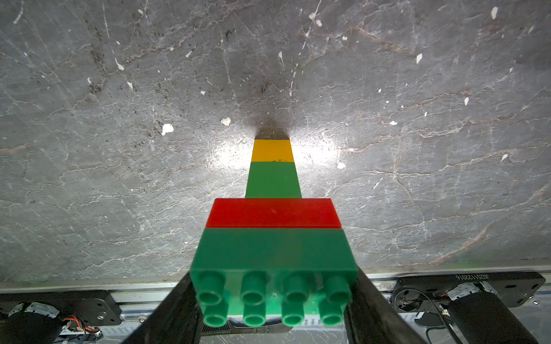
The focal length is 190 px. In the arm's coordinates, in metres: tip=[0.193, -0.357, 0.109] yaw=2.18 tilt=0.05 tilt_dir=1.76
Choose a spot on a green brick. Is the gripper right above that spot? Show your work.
Green brick: at (272, 182)
Where the gripper would land: (275, 273)
Offset right in the image ≈ 0.001 m
Offset up in the image ≈ 0.022 m
Image right, in the arm's axes = (cos(yaw), sin(yaw)) = (cos(2.18), sin(2.18)) = (-0.572, 0.820)
Image up, in the arm's axes = (-sin(yaw), cos(yaw)) = (-0.820, -0.572)
Move = offset right × image right + offset up × image up = 0.001 × (-0.572, 0.820) + 0.022 × (-0.820, -0.572) = (-0.019, -0.012) m
Target = tip + move = (0.193, -0.357) + (-0.019, -0.012) = (0.174, -0.369) m
Length of the move = √((-0.019)² + (-0.012)²) = 0.022 m
Lined up (within 0.02 m)? 0.022 ≥ 0.02, so no
